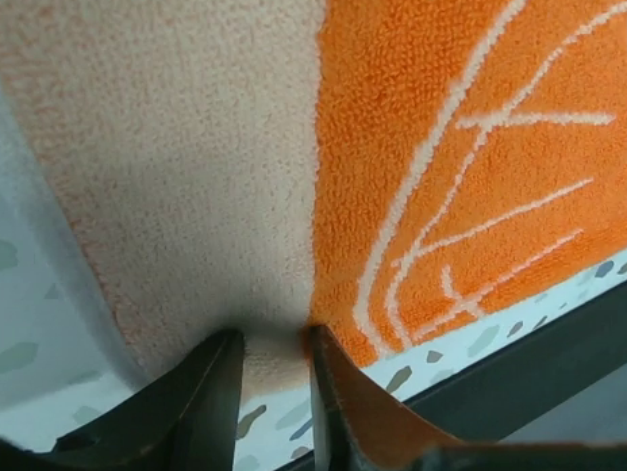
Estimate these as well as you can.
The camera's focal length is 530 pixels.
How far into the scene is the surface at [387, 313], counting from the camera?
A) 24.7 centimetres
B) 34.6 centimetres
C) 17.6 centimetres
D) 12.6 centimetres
C

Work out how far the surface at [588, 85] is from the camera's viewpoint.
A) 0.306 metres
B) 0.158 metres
B

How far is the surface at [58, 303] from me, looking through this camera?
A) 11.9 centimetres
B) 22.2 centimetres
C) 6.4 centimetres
A

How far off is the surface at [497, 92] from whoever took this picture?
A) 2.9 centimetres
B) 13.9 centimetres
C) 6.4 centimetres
B

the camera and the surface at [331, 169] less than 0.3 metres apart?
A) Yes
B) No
A

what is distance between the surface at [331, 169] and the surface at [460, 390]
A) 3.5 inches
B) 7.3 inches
B

